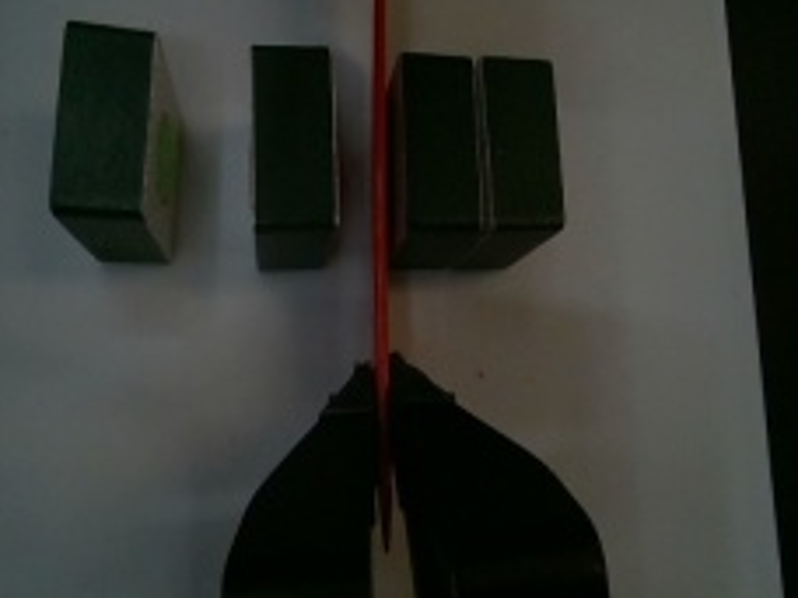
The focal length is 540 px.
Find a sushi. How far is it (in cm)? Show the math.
Position in the image: (306, 148)
Edge pixels: (253, 159), (337, 159)
Apparent span = 337 − 253 = 84 px
Physical span ≈ 1.7 cm
Depth = focal length × physical span ÷ apparent span = 540 × 1.7 ÷ 84 = 10.9 cm
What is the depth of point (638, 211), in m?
0.156
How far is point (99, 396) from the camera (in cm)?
13.3
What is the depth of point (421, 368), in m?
0.143
